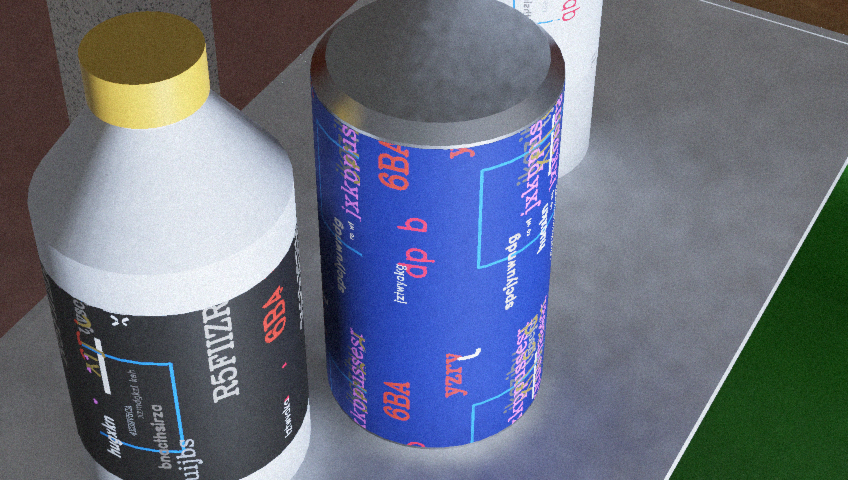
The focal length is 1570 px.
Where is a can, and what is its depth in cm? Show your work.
Position in the image: (436, 214)
Edge pixels: (319, 225), (553, 225)
Span in the image = 553 - 319 = 234 px
Real span ≈ 6.3 cm
Depth = focal length * real span / span in the image = 1570 * 6.3 / 234 = 42.3 cm
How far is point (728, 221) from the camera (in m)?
0.538
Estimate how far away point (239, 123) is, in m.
0.393
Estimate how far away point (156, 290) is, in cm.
38.0
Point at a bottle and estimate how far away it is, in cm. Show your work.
Position in the image: (172, 267)
Edge pixels: (39, 257), (297, 239)
Span in the image = sqrt((297 - 39)^2 + (257 - 239)^2) = 259 px
Real span ≈ 6.5 cm
Depth = focal length * real span / span in the image = 1570 * 6.5 / 259 = 39.4 cm
